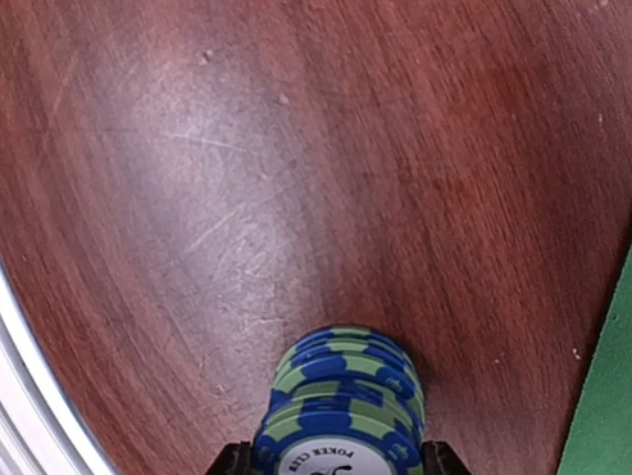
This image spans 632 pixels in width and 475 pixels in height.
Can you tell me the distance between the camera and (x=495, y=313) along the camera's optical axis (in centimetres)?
10.5

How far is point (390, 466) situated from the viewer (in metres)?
0.08

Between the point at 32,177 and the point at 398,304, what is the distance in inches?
4.58

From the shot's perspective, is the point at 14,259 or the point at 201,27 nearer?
the point at 201,27

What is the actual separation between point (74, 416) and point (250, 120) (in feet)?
0.40

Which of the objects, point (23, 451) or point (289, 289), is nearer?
point (289, 289)

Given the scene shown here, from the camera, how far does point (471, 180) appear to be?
0.329ft

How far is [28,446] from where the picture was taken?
139mm

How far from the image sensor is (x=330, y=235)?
108 millimetres

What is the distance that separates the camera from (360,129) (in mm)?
102

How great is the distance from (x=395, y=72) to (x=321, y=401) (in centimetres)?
7.6

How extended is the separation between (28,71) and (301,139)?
0.09 meters

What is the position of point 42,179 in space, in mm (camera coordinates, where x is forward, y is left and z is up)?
(116, 85, 18)

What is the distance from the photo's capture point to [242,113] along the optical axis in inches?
4.13

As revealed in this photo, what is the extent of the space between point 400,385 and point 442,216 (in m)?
0.04

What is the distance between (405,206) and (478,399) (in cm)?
5.8

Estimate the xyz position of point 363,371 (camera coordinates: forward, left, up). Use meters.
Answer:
(0.098, -0.011, -0.031)

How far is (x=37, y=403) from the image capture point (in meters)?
0.13

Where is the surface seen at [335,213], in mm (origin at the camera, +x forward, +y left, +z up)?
(106, -5, 6)

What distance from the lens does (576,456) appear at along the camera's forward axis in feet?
0.35

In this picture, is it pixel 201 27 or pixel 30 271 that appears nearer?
pixel 201 27
